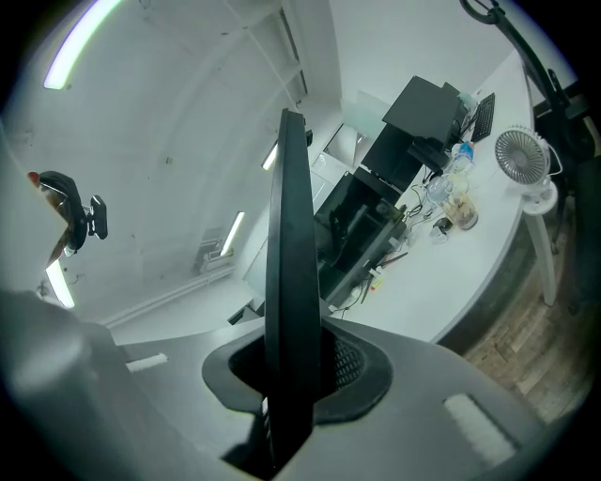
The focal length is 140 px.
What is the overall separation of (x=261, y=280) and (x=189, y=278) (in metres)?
2.059

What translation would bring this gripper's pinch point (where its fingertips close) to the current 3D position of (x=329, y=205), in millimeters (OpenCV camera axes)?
(150, -247, 595)

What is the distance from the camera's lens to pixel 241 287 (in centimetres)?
419.8

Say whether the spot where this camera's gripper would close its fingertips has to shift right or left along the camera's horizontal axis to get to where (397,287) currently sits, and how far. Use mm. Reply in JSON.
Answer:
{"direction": "right", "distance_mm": 395}

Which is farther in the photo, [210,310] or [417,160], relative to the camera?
[210,310]

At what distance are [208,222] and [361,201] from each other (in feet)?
11.494

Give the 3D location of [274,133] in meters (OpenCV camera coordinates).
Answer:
(-0.694, -2.870, 3.138)

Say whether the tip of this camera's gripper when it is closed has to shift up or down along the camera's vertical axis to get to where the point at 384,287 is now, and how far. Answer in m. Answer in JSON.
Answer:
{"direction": "down", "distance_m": 0.151}

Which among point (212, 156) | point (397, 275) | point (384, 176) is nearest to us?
point (397, 275)

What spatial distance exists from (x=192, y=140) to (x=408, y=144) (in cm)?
294.4

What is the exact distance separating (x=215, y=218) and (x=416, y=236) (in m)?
3.803

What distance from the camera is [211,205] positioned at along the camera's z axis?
2891mm

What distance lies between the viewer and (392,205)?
2.046 feet

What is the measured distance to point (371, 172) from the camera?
35.89 inches

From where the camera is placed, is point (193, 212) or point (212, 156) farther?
point (193, 212)

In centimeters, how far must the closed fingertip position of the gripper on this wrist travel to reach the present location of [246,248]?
440.2

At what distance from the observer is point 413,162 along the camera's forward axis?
772 mm

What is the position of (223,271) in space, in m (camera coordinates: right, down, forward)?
(-2.286, 0.823, 3.854)

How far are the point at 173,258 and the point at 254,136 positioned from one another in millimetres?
3362

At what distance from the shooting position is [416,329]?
28.3 centimetres

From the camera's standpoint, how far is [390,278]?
23.04 inches

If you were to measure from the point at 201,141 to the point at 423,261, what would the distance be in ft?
10.509

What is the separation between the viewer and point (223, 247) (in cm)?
315.6

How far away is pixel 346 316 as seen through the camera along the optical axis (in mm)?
716

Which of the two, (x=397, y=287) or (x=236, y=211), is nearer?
(x=397, y=287)

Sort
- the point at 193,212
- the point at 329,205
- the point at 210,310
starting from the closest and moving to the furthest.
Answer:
the point at 329,205 < the point at 193,212 < the point at 210,310

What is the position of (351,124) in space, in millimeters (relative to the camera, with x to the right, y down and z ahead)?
(1188, -2797, 2649)
